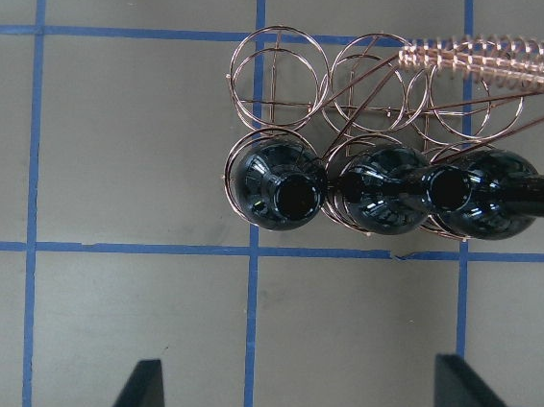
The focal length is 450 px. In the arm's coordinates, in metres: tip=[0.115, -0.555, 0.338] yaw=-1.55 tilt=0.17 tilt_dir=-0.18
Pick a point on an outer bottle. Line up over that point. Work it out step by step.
Outer bottle: at (387, 185)
Going straight down, the gripper lands at: (264, 271)
Error right in the image ≈ 0.084 m
Error up in the image ≈ 0.076 m
Image right, in the arm's axes = (cos(yaw), sin(yaw)) = (cos(-1.55), sin(-1.55)) = (0.021, -1.000)
Image up, in the arm's axes = (-sin(yaw), cos(yaw)) = (1.000, 0.021)
Move = error right × image right + error up × image up = 0.084 × (0.021, -1.000) + 0.076 × (1.000, 0.021) = (0.078, -0.082) m
Goal = tip + move = (0.115, -0.555) + (0.078, -0.082) = (0.193, -0.637) m
Distance to move = √(0.078² + (-0.082)²) = 0.113 m
Lined up to begin with (within 0.02 m)? 0.113 ≥ 0.02, so no
